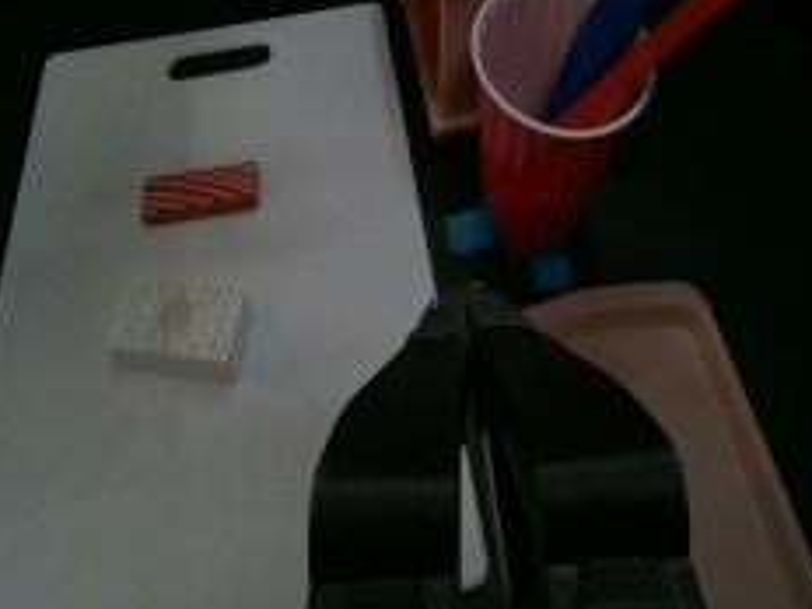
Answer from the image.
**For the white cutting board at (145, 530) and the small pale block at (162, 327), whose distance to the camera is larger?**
the small pale block

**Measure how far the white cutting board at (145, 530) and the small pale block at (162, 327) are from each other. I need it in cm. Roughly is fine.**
9 cm

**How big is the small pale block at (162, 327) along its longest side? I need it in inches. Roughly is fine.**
3 in

